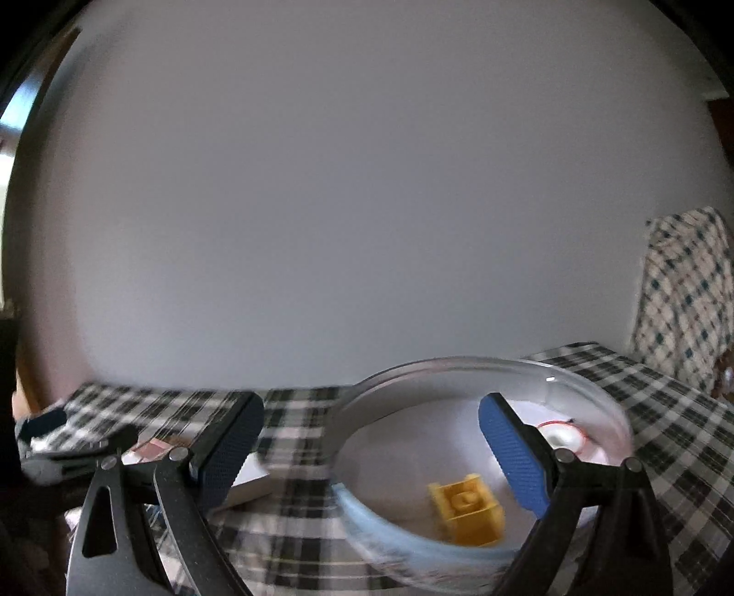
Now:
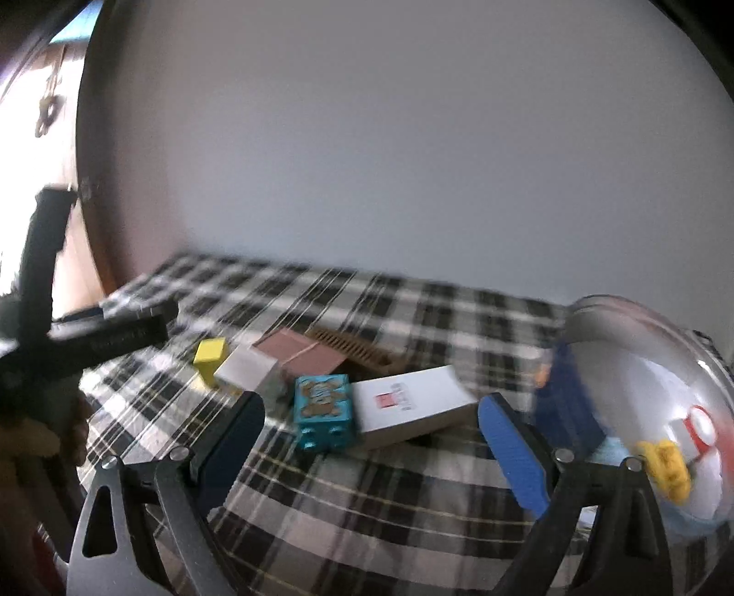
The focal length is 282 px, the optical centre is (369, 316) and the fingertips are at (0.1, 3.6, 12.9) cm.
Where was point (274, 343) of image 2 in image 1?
[145, 449]
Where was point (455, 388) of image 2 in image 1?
[255, 468]
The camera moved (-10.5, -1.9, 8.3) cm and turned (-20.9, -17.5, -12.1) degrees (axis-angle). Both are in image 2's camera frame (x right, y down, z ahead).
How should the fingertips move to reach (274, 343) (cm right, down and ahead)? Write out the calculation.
Match in image 1: (145, 449)
Lens distortion: too large to triangulate
Estimated depth ≈ 22.7 cm
Right of the camera ≈ -8.0 cm
Down from the camera ≈ 2.3 cm
From the fingertips = (right, down, depth) - fingertips = (-8.0, 2.3, 22.7) - (0.1, 3.6, 12.9) = (-8.1, -1.3, 9.8) cm
Between the fingers? no
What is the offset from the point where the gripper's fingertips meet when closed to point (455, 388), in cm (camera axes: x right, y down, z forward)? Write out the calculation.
Match in image 1: (255, 468)
Lens distortion: too large to triangulate
Estimated depth ≈ 18.1 cm
Right of the camera ≈ 5.9 cm
Down from the camera ≈ 4.9 cm
From the fingertips = (right, down, depth) - fingertips = (5.9, 4.9, 18.1) - (0.1, 3.6, 12.9) = (5.8, 1.3, 5.2) cm
Between the fingers? no
